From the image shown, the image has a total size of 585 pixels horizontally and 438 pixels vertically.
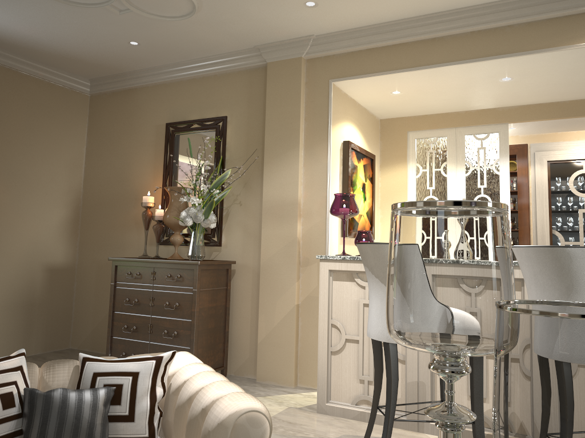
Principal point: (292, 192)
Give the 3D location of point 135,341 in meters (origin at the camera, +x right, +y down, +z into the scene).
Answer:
(-1.08, 1.03, 3.48)

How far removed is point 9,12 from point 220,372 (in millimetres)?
2818

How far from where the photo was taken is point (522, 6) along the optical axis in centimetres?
294

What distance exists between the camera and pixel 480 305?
2.97ft

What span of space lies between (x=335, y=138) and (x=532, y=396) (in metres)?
2.90

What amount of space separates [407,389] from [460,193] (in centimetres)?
194

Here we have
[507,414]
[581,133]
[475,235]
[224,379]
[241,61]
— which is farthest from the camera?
[581,133]

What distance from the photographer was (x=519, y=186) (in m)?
5.26

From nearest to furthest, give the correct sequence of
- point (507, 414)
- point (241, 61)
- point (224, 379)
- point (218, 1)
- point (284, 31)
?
1. point (507, 414)
2. point (224, 379)
3. point (218, 1)
4. point (284, 31)
5. point (241, 61)

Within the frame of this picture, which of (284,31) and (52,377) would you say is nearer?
(52,377)

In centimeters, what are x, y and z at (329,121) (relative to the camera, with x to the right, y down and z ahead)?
(25, -48, 348)

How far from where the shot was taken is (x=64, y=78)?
4.38 m

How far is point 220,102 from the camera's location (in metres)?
3.94

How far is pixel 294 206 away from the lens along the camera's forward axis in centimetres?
346

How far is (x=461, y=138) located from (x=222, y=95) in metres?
1.96

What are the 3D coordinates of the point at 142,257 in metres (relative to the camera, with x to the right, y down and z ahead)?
(-1.22, 0.54, 4.12)

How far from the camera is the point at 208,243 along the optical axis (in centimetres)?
379

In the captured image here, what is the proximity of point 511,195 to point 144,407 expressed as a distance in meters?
4.97

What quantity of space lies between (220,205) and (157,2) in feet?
4.80

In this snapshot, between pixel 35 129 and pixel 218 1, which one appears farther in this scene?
pixel 35 129

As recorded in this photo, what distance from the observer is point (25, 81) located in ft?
13.4

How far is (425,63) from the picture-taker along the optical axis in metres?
3.22

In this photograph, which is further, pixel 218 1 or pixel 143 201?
pixel 143 201
